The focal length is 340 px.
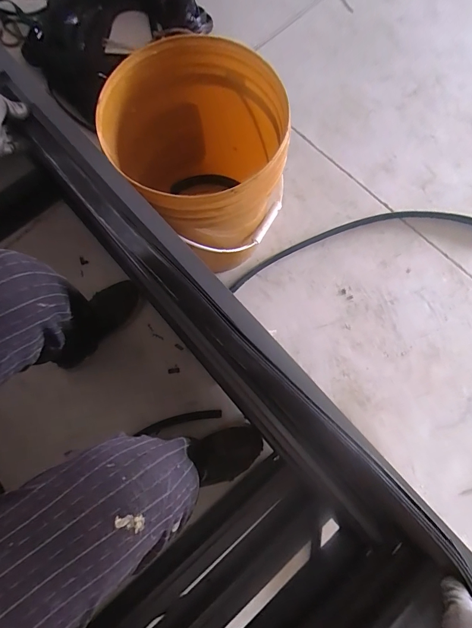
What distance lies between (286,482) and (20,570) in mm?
504

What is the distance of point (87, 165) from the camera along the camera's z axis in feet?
1.662

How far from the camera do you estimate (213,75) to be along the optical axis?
0.653m

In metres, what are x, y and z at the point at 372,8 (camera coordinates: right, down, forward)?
(0.448, -1.006, 1.120)

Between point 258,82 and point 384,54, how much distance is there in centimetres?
73.4

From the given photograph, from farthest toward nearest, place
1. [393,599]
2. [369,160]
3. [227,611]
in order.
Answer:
[369,160] → [227,611] → [393,599]

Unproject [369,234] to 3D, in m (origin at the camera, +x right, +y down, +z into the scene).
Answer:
(0.345, -0.206, 0.881)

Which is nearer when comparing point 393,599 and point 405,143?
point 393,599

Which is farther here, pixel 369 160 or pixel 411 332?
pixel 369 160

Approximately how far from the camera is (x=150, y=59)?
593mm

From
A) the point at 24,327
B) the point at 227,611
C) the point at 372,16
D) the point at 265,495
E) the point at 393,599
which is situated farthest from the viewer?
the point at 372,16

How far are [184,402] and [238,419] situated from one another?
0.455 ft

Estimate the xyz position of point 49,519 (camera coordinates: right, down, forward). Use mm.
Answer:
(-144, 158, 263)

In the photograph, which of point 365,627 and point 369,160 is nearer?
point 365,627

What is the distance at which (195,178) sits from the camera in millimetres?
909

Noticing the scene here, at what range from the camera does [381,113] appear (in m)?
1.034

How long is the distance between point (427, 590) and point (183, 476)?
0.298m

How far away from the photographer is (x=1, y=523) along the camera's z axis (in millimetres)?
272

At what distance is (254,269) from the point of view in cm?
85.5

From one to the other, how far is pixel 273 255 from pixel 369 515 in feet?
1.971

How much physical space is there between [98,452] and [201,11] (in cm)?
127.9

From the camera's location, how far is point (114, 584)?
27.4cm

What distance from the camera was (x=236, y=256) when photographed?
2.728 feet
